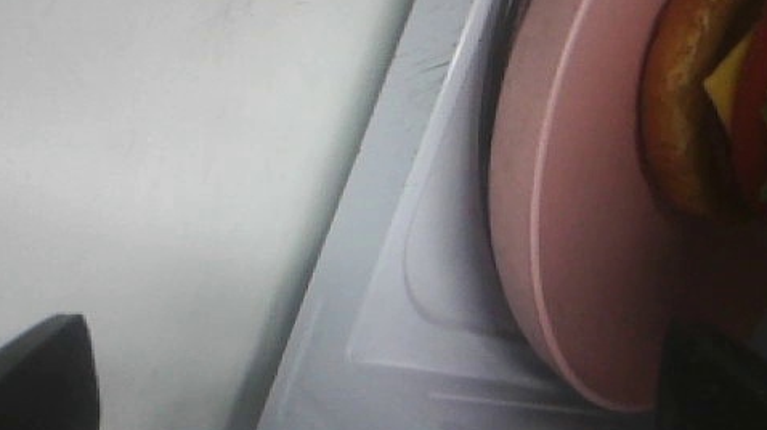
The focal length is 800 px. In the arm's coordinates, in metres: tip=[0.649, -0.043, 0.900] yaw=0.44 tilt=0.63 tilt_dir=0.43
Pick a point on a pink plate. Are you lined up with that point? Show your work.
Pink plate: pixel (597, 267)
Going straight down, the gripper lands at: (65, 124)
Error right in the picture ~ 0.164 m
Error up in the picture ~ -0.069 m
Picture right, in the arm's axes = (cos(yaw), sin(yaw)) = (cos(0.44), sin(0.44)) = (0.905, 0.426)
Picture up, in the arm's axes = (-sin(yaw), cos(yaw)) = (-0.426, 0.905)
Move = error right * picture right + error up * picture up = 0.164 * (0.905, 0.426) + (-0.069) * (-0.426, 0.905) = (0.178, 0.007) m
Target = tip + move = (0.649, -0.043) + (0.178, 0.007) = (0.827, -0.036) m
Length of the move = sqrt(0.178**2 + 0.007**2) = 0.178 m
Lined up (within 0.02 m)? 0.178 >= 0.02, so no
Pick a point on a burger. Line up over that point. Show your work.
Burger: pixel (766, 92)
Going straight down, the gripper lands at: (65, 124)
Error right in the picture ~ 0.182 m
Error up in the picture ~ 0.005 m
Picture right, in the arm's axes = (cos(yaw), sin(yaw)) = (cos(0.44), sin(0.44)) = (0.905, 0.426)
Picture up, in the arm's axes = (-sin(yaw), cos(yaw)) = (-0.426, 0.905)
Move = error right * picture right + error up * picture up = 0.182 * (0.905, 0.426) + 0.005 * (-0.426, 0.905) = (0.163, 0.082) m
Target = tip + move = (0.649, -0.043) + (0.163, 0.082) = (0.812, 0.039) m
Length of the move = sqrt(0.163**2 + 0.082**2) = 0.182 m
Lined up before the move (within 0.02 m)? 0.182 >= 0.02, so no
